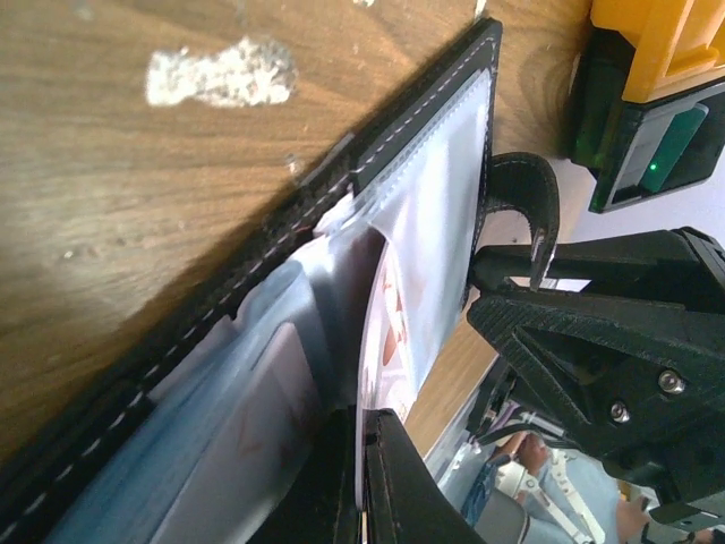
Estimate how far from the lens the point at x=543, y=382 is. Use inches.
Maybe 6.1 in.

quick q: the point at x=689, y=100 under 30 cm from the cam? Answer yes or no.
yes

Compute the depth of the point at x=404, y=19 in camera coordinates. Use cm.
Roughly 7.0 cm.

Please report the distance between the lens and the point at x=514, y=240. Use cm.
The point at x=514, y=240 sits about 23.1 cm away.

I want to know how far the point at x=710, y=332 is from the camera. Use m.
0.130 m from the camera.

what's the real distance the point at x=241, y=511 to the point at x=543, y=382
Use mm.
It comes to 122 mm.

